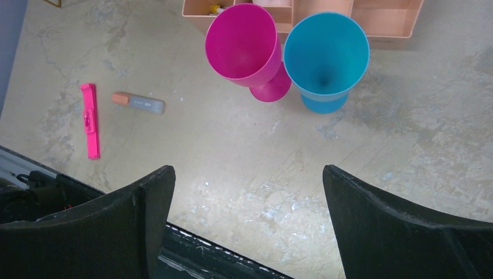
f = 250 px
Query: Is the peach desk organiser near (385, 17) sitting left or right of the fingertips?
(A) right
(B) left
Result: (A)
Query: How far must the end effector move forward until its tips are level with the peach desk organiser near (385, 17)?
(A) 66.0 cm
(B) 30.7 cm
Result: (B)
